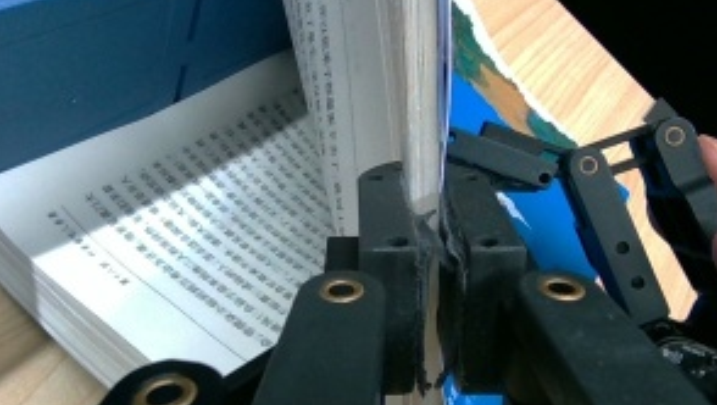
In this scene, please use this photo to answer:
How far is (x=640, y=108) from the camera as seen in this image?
408 mm

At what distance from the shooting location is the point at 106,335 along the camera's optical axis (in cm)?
16.9

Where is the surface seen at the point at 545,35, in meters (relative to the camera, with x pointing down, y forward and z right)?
(-0.126, 0.396, 0.141)

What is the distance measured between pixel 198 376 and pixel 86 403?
13.6 centimetres

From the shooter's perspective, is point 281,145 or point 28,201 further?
point 281,145

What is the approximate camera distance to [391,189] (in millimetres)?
106

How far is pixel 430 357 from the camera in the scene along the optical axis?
0.10 meters

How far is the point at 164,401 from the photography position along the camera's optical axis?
63mm

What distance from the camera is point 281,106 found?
0.24m

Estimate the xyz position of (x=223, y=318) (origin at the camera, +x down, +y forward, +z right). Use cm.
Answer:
(4.0, 18.3, -4.7)

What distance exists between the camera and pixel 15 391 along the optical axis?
16.6 cm

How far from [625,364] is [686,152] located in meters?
0.13

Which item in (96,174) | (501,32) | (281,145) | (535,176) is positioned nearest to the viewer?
(535,176)

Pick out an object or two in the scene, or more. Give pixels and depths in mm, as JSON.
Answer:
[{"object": "page block", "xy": [145, 259], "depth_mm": 182}]

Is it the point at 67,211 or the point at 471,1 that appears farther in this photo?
the point at 471,1

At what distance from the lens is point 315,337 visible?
0.220 ft

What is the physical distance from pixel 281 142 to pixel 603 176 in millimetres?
129

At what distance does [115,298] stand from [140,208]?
0.111 ft
